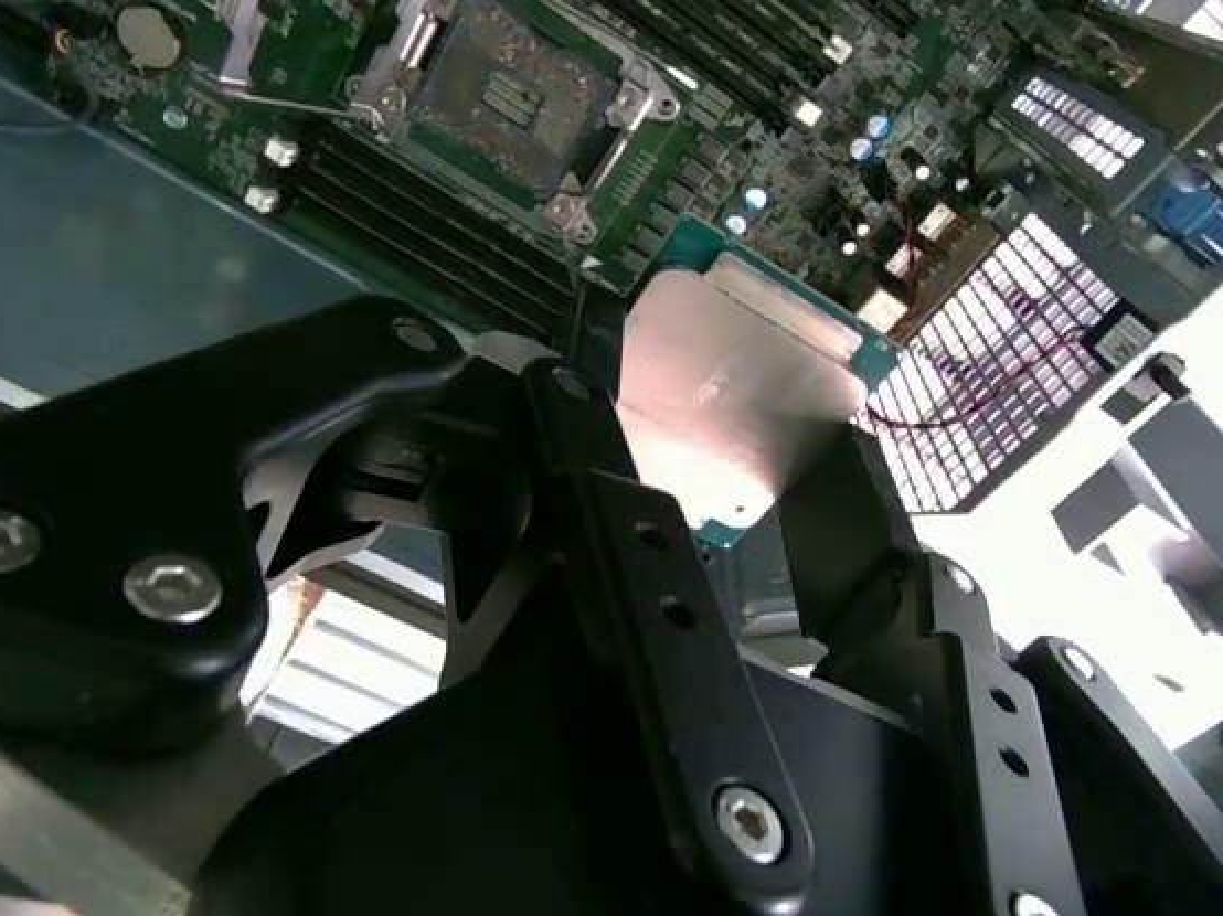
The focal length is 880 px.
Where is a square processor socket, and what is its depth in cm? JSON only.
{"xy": [517, 100], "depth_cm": 30.9}
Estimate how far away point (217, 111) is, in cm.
31.4
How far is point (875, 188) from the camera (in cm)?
32.4
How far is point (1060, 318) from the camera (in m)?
0.248
